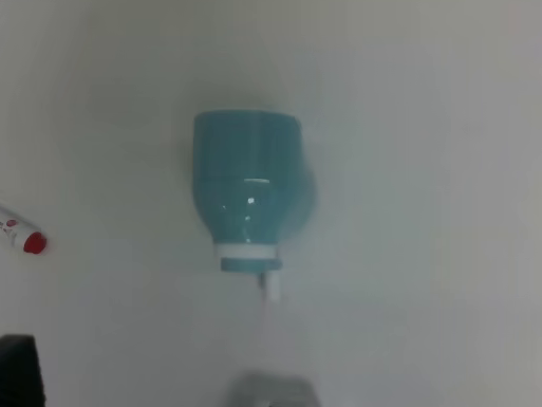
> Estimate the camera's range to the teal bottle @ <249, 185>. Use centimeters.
about 33.5 cm
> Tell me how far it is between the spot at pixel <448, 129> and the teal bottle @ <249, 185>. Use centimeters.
about 14.5 cm
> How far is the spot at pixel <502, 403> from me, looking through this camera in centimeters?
about 37.9 cm
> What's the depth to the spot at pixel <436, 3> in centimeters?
about 41.2 cm
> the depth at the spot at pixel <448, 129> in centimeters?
about 40.2 cm
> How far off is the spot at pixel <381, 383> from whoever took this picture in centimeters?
about 39.5 cm
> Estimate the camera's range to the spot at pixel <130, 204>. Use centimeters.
about 44.1 cm
